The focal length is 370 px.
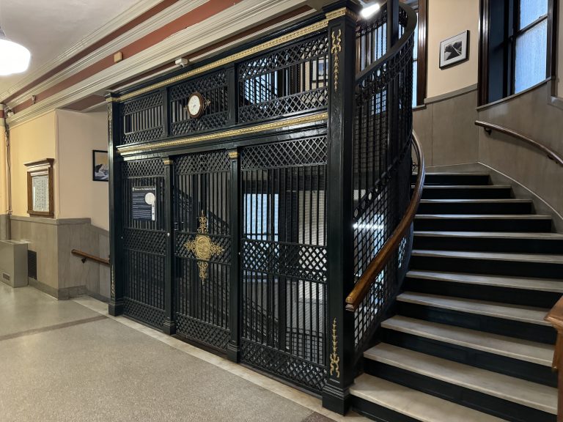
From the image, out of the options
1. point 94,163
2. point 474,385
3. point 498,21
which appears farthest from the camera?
point 94,163

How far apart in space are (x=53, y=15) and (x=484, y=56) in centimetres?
540

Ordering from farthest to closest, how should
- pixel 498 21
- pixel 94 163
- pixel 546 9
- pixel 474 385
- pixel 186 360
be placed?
pixel 94 163 > pixel 498 21 > pixel 546 9 > pixel 186 360 > pixel 474 385

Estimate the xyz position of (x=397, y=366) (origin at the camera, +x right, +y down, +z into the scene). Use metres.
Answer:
(0.82, 1.09, 2.58)

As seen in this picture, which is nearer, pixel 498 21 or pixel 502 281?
pixel 502 281

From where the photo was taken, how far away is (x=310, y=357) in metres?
2.87

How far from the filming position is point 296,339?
3.00 meters

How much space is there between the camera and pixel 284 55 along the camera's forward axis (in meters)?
3.01

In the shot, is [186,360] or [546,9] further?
[546,9]

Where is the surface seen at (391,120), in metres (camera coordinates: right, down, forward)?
(0.92, -0.76, 3.07)

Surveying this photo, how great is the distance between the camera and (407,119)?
3375 mm

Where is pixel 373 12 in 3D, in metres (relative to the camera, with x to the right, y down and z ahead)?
(0.70, -1.52, 2.80)

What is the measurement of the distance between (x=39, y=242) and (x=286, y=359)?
5278 millimetres

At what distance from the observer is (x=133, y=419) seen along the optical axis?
2.51 meters

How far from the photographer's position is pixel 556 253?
320cm

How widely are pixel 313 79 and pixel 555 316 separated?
2338 millimetres

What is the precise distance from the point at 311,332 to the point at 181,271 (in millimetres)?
1860

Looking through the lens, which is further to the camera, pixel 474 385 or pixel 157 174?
pixel 157 174

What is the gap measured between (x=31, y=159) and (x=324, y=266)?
6100 millimetres

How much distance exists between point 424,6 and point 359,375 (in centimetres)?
600

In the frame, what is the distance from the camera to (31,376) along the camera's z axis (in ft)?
10.2

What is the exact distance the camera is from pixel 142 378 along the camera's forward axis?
10.1 feet

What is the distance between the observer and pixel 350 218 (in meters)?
2.58
